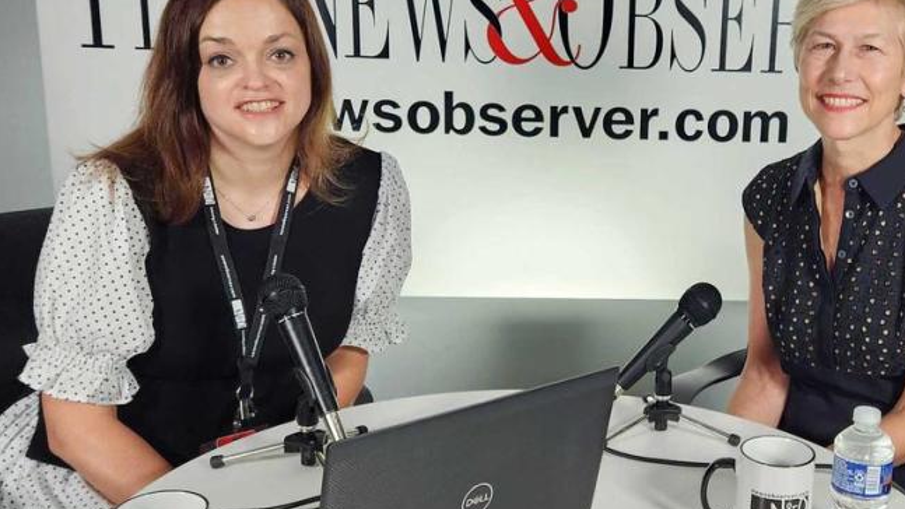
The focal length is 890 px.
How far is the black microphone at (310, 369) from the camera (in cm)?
116.7
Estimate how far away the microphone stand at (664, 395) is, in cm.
157.7
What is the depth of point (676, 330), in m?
1.417
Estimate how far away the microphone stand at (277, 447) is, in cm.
143.8
